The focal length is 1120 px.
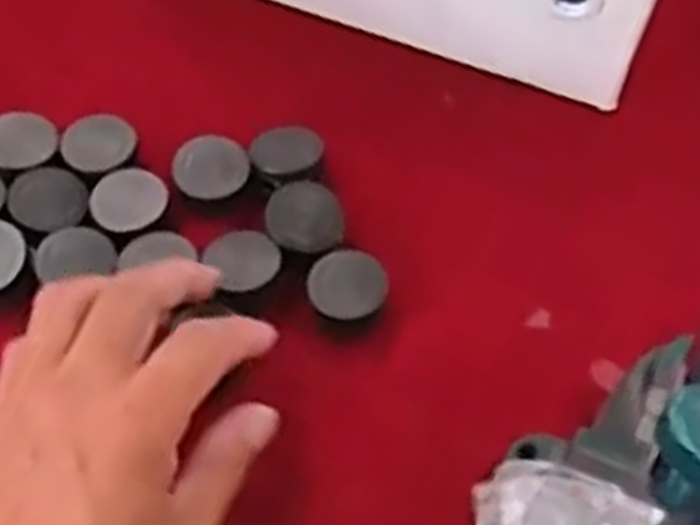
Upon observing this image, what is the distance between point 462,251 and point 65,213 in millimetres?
171

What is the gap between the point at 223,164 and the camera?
0.483m

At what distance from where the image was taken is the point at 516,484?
0.384 m

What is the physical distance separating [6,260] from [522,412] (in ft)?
0.711

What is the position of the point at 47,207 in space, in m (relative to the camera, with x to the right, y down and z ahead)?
(-0.128, -0.023, 0.471)

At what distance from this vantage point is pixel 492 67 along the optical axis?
526mm

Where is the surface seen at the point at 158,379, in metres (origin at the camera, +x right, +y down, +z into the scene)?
(-0.063, 0.039, 0.364)

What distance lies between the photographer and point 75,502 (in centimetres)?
34.5

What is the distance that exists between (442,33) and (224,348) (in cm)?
20.7

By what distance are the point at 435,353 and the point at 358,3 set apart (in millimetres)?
173

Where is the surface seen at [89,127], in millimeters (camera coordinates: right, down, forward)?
(-117, -60, 496)

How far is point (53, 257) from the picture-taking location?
45.5 centimetres

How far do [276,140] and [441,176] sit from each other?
0.078m

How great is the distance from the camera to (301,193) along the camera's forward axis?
1.549ft

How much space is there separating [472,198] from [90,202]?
0.554ft

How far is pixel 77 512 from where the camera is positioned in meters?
0.343

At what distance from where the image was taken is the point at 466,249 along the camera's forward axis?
1.601ft

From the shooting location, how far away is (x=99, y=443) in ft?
1.148
